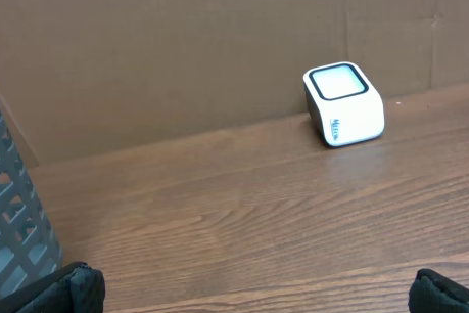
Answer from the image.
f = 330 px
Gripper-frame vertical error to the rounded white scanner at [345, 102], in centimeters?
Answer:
You'd move 5.5 centimeters down.
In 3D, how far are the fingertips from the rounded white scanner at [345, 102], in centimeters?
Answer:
Estimated at 41.2 centimeters.
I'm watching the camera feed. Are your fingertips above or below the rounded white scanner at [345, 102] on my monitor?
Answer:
The fingertips appear below the rounded white scanner at [345, 102] in the photo.
